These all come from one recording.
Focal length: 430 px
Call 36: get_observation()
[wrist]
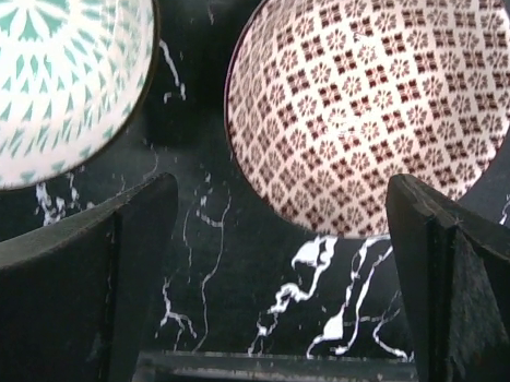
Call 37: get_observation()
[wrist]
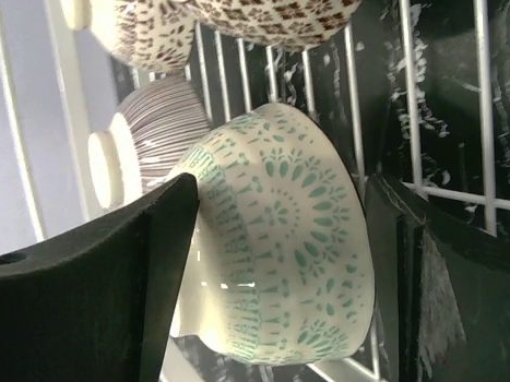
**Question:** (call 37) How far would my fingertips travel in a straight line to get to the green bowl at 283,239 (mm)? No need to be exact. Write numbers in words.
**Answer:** twenty millimetres

